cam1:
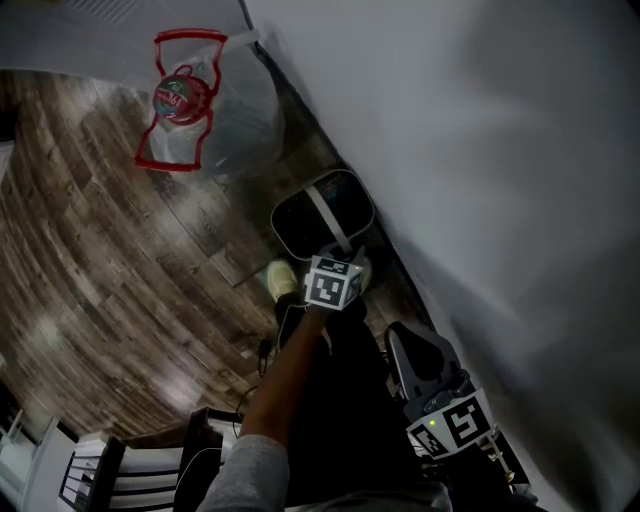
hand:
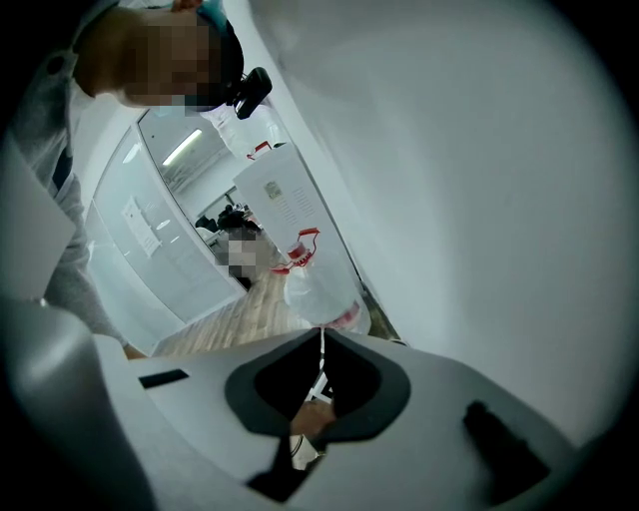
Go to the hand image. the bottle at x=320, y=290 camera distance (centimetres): 48.0
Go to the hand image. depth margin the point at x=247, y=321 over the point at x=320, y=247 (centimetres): 46.4
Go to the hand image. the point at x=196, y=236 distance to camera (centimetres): 122.7
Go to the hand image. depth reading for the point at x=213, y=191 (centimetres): 359.5
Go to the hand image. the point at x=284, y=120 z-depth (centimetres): 42.0
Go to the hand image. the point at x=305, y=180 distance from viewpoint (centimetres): 55.5
